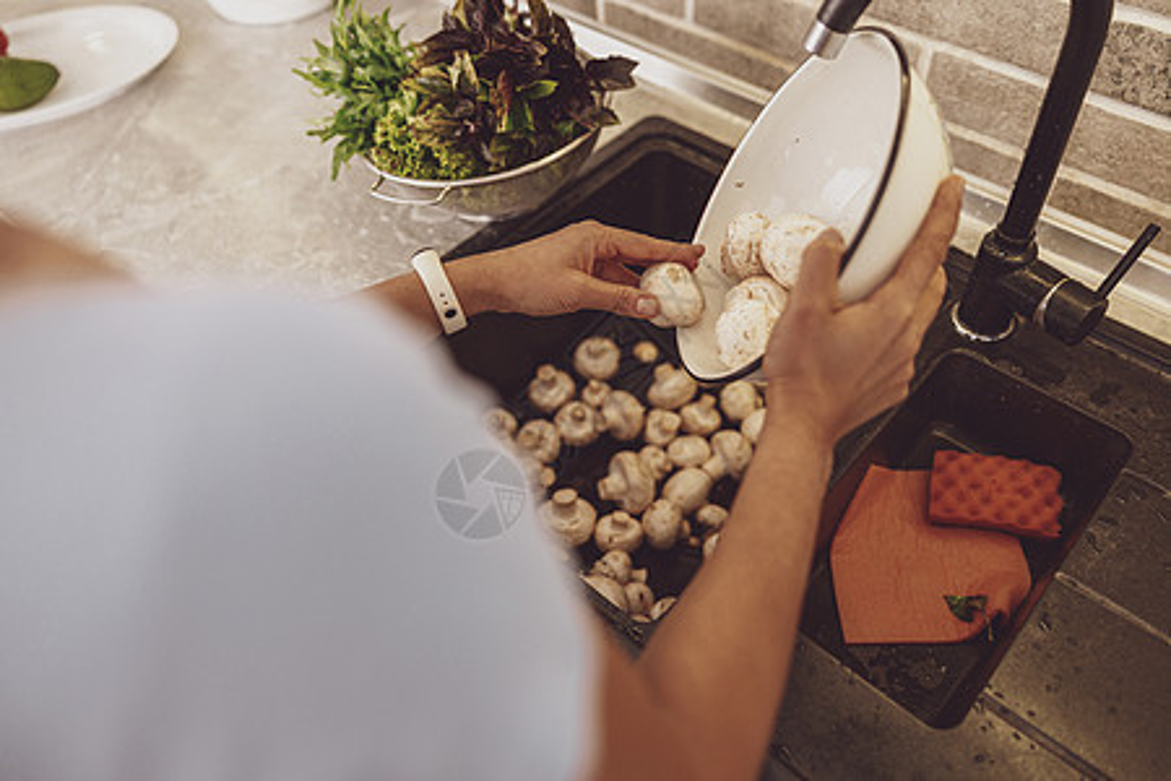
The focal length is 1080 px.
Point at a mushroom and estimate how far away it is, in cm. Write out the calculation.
Position in the image: (787, 246)
Edge pixels: (771, 274), (805, 214)
Span in pixels = sqrt((805 - 771)^2 + (274 - 214)^2) = 69 px
True span ≈ 4.2 cm
Distance = focal length * true span / span in pixels = 1080 * 4.2 / 69 = 65.7 cm
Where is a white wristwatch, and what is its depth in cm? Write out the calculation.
Position in the image: (438, 290)
Edge pixels: (420, 251), (459, 329)
Span in pixels = sqrt((459 - 420)^2 + (329 - 251)^2) = 87 px
True span ≈ 6.3 cm
Distance = focal length * true span / span in pixels = 1080 * 6.3 / 87 = 78.2 cm
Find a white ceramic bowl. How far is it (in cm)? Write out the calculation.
Position in the image: (828, 175)
Edge pixels: (685, 365), (912, 68)
Span in pixels = sqrt((912 - 685)^2 + (365 - 68)^2) = 374 px
True span ≈ 22.7 cm
Distance = focal length * true span / span in pixels = 1080 * 22.7 / 374 = 65.6 cm
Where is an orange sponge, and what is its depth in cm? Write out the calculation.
Position in the image: (995, 493)
Edge pixels: (932, 482), (1060, 506)
Span in pixels = sqrt((1060 - 932)^2 + (506 - 482)^2) = 130 px
True span ≈ 9.1 cm
Distance = focal length * true span / span in pixels = 1080 * 9.1 / 130 = 75.6 cm
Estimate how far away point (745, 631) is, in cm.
53.1
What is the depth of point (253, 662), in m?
0.434
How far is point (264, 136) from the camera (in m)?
1.077
